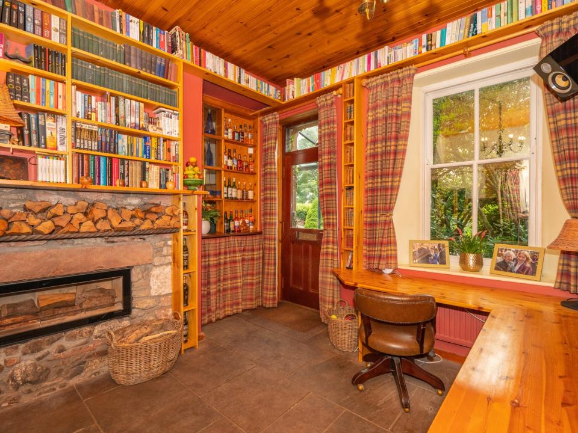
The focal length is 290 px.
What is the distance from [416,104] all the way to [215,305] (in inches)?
126

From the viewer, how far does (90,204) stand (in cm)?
232

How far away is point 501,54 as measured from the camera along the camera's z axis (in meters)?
2.43

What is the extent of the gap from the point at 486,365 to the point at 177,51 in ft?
10.7

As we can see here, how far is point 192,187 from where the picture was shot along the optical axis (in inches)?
108

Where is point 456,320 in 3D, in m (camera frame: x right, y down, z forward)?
(1.51, 0.94, 2.60)

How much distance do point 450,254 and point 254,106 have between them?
3169mm

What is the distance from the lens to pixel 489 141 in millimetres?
2719

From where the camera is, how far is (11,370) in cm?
196

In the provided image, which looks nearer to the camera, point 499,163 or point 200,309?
point 499,163

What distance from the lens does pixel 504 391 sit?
1039mm

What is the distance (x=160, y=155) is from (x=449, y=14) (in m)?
2.93

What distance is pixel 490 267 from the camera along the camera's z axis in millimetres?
2553

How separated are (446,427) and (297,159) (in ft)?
11.5

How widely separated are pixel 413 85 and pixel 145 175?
2.76 m

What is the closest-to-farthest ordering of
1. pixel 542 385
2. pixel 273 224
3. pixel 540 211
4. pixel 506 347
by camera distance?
pixel 542 385, pixel 506 347, pixel 540 211, pixel 273 224

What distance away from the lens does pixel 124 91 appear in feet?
7.94

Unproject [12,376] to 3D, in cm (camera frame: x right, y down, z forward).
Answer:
(-188, 108, 196)

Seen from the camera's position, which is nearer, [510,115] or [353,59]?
[510,115]

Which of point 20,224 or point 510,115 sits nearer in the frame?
point 20,224

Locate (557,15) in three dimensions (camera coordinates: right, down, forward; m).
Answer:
(2.00, -1.50, 2.16)

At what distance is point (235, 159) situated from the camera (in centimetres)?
402

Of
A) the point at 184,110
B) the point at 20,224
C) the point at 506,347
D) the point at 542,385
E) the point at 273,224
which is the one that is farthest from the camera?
the point at 273,224
